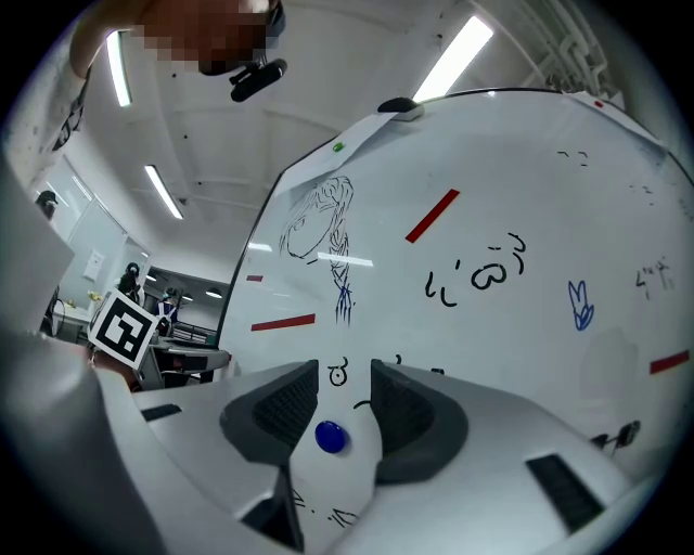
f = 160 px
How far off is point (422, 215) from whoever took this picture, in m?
The distance between the lens and point (422, 215) is 0.154 meters.
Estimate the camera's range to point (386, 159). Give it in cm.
In camera coordinates, point (386, 159) has a depth of 22.5 centimeters.
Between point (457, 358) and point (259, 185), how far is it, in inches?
The distance separating point (259, 185) and point (457, 358) is roughly 142.2 inches.
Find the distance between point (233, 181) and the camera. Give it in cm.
Relative to the camera, point (233, 181) sits at a depth of 251.8 centimeters.
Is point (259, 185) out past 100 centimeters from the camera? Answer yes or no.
Yes.
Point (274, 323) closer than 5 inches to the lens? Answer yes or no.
No.
